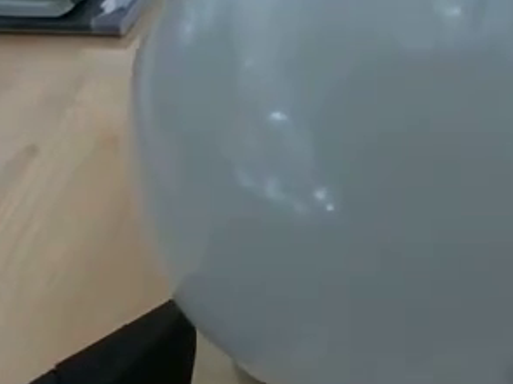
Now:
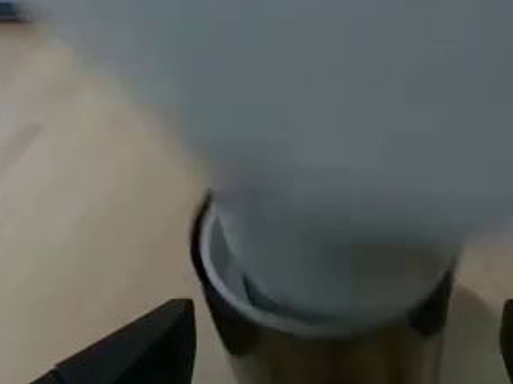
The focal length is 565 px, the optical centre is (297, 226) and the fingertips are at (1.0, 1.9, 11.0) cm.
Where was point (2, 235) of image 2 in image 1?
[16, 250]
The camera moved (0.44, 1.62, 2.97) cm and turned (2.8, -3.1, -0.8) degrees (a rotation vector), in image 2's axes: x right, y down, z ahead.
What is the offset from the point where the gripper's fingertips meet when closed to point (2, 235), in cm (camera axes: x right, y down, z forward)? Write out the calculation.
In image 1: (16, 250)
Lens distortion: small
Without the rotation = (16, 250) rotated by (-2.8, 3.1, 0.8) degrees = (52, 273)
Disparity in x = 52 − 2 = 50 px
Pixels from centre = 52 − 297 = -245 px
Depth = (focal length × move right − pixels from centre × move ahead) ÷ disparity = (565 × 0.44 − (-245) × 2.97) ÷ 50 = (248.6 − (-727.65)) ÷ 50 = 976.25 ÷ 50 = 19.5 cm
Right of the camera = (x − centre x) × depth ÷ focal length = (2 − 297) × 19.5 ÷ 565 = -10.2 cm
Down from the camera = (y − centre y) × depth ÷ focal length = (235 − 226) × 19.5 ÷ 565 = 0.3 cm
Offset = (right, down, depth) − fingertips = (-10.2, 0.3, 19.5) − (1.0, 1.9, 11.0) = (-11.2, -1.6, 8.5) cm
If I closed now, would that point be between the fingertips? no
